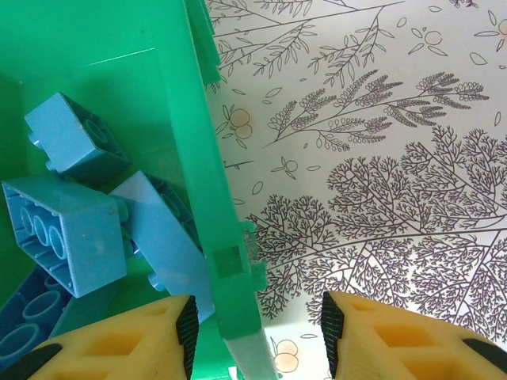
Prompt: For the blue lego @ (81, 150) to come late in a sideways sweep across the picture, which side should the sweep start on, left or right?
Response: right

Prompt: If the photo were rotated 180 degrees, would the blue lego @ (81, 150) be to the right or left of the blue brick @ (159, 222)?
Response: right

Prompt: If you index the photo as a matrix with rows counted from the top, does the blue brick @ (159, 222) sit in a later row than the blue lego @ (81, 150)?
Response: yes

